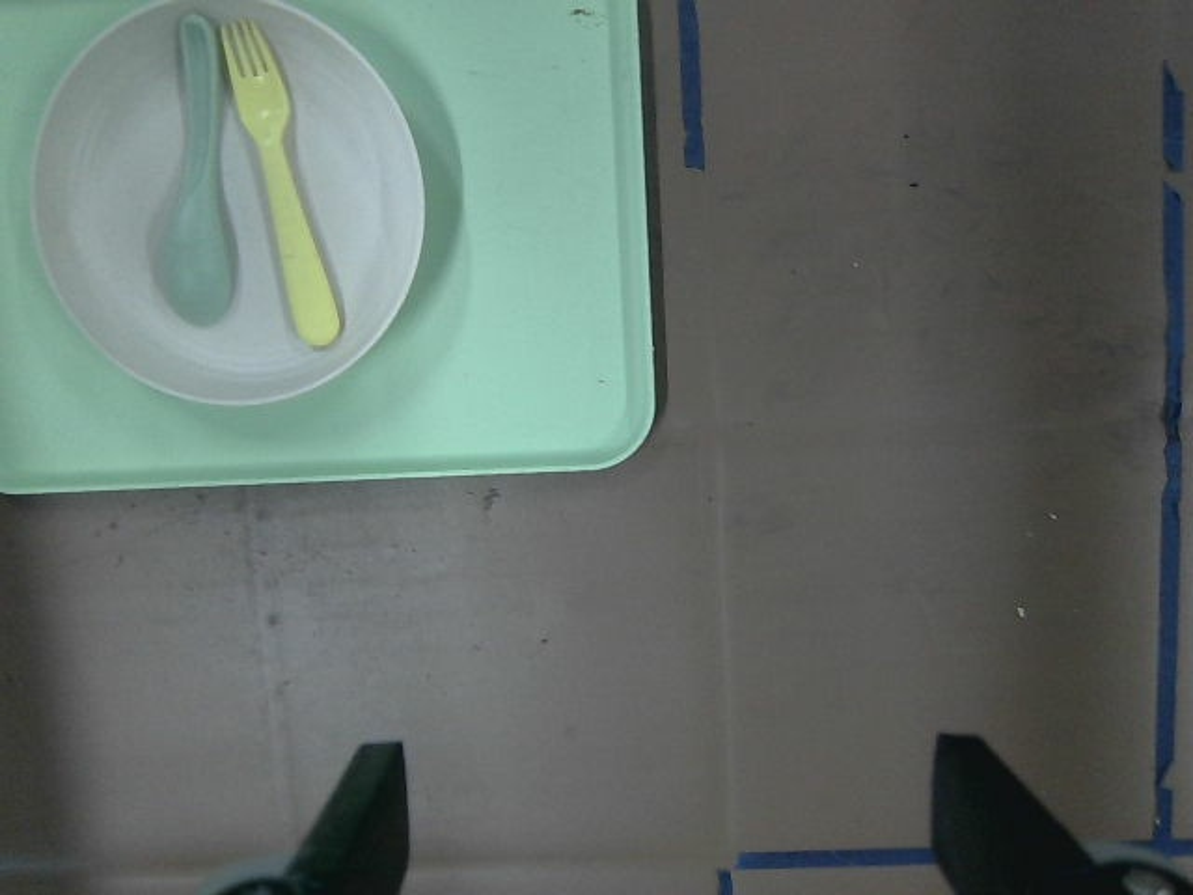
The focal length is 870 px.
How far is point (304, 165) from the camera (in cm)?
43.8
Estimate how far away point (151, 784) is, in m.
0.485
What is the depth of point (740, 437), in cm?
44.8
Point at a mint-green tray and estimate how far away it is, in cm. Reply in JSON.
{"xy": [511, 364], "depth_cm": 44.8}
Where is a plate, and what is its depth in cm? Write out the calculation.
Location: (109, 140)
Endpoints: (32, 202), (422, 202)
Size in the image = 422 − 32 = 390 px
Physical size ≈ 19.2 cm
Distance = focal length × physical size / size in the image = 870 × 19.2 / 390 = 42.8 cm
